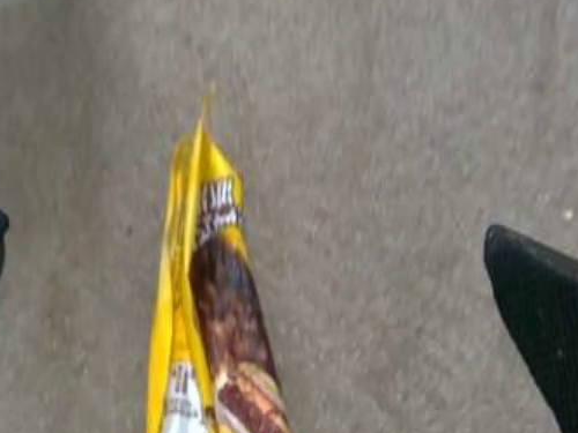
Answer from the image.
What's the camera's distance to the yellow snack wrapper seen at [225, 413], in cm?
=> Roughly 22.6 centimeters.
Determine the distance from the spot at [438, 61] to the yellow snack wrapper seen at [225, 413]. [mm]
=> Roughly 168 millimeters in a straight line.
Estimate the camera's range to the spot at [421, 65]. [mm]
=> That's 295 millimeters.
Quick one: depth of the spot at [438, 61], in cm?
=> Roughly 29.5 centimeters from the viewpoint.
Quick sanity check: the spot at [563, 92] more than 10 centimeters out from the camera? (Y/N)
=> Y
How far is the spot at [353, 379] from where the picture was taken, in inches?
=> The depth is 9.9 inches.
